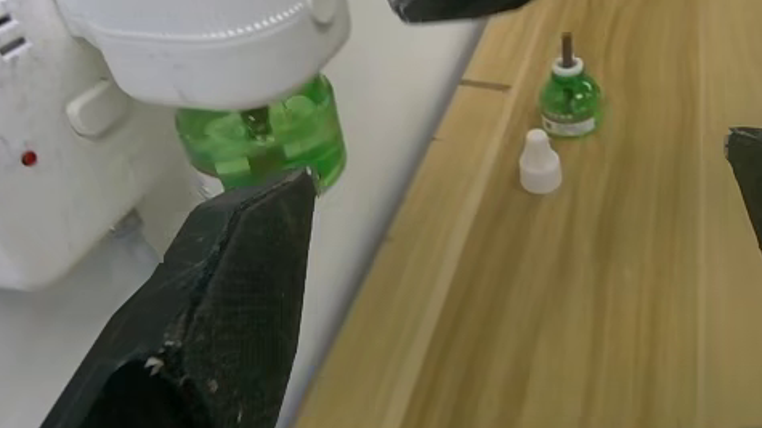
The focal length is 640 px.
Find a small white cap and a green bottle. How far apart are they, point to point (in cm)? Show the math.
Small white cap: at (541, 162), depth ≈ 40.6 cm
Green bottle: at (570, 98), depth ≈ 43.9 cm
Gap across the image ≈ 4.9 cm
Depth gap = 43.9 − 40.6 = 3.3 cm
Total distance = √(gap across the image² + depth gap²) = √(4.9² + 3.3²) = 5.9 cm
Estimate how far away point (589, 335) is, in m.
0.339
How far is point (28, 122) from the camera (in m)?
0.144
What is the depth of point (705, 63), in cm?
48.3
